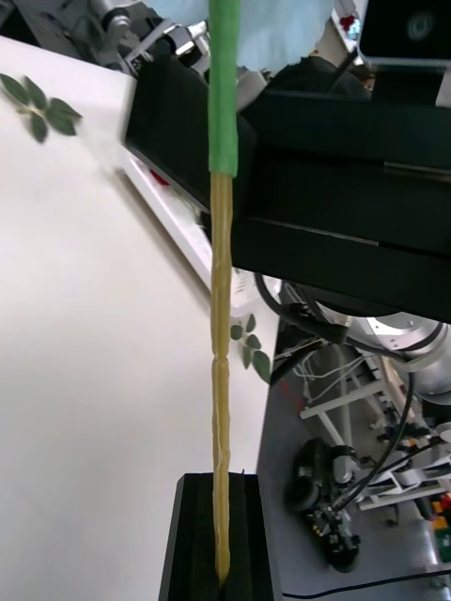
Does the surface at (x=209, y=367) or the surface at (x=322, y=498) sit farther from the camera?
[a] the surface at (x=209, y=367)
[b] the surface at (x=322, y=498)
[b]
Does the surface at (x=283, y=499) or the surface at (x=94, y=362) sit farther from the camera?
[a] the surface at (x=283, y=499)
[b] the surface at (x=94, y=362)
[a]
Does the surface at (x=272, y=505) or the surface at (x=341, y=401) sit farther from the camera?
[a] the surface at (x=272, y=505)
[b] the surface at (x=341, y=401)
[b]
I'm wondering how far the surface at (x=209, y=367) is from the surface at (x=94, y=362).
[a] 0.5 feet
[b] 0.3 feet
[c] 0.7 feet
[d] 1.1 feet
[c]
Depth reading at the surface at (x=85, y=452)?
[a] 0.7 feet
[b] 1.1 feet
[b]
